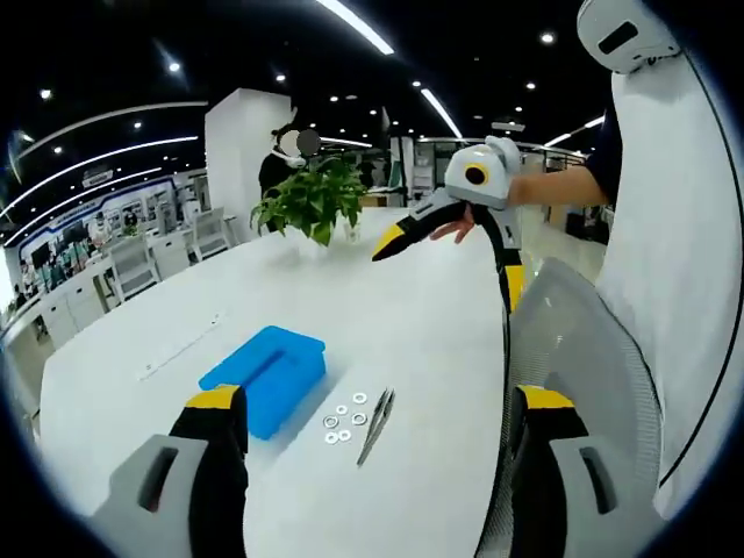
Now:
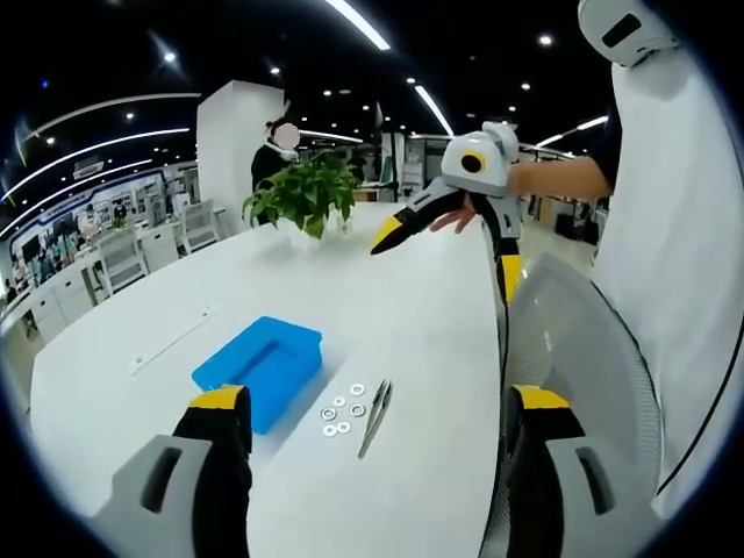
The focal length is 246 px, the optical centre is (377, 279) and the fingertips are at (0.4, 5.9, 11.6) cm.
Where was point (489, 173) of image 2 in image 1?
[492, 185]
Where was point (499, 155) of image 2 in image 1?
[502, 167]
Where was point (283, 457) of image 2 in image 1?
[284, 464]
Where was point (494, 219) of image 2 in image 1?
[496, 230]
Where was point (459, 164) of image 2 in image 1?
[463, 176]
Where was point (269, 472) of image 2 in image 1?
[270, 478]
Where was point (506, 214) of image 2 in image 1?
[507, 225]
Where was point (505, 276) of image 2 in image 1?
[509, 285]
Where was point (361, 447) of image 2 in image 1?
[361, 454]
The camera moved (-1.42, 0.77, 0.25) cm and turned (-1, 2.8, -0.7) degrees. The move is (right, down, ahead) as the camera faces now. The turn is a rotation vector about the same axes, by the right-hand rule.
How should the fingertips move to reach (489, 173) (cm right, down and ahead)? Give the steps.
Same point in image 1: (492, 185)
Lens distortion: too large to triangulate
Depth: about 22.3 cm
Right of the camera: about 11.9 cm
Down from the camera: about -11.2 cm
From the fingertips = (right, down, depth) - fingertips = (11.9, -11.2, 22.3) - (0.4, 5.9, 11.6) = (11.5, -17.1, 10.7) cm
Would closing now pinch that exact spot? no
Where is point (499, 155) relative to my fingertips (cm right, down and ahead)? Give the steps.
Same point in image 1: (502, 167)
Lens distortion: too large to triangulate
Depth: about 20.8 cm
Right of the camera: about 12.6 cm
Down from the camera: about -12.9 cm
From the fingertips = (right, down, depth) - fingertips = (12.6, -12.9, 20.8) - (0.4, 5.9, 11.6) = (12.2, -18.8, 9.2) cm
Would closing now pinch that exact spot? no
